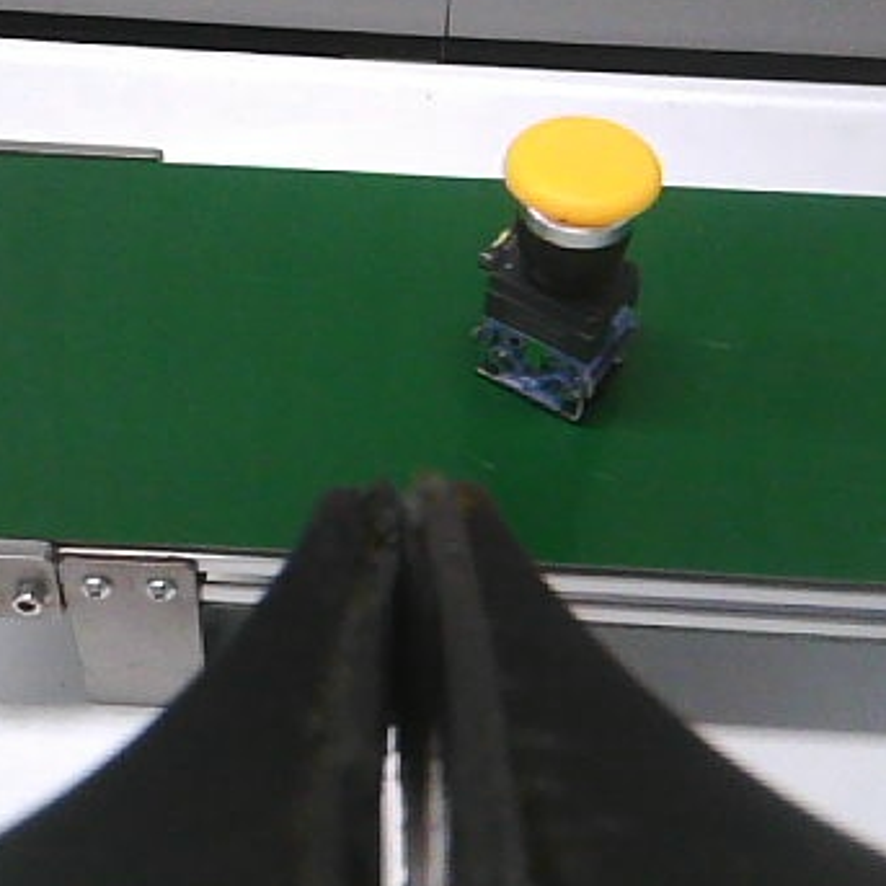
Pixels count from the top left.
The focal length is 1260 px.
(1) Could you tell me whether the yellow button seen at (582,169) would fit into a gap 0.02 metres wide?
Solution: no
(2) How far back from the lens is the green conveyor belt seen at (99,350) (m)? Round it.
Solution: roughly 0.34 metres
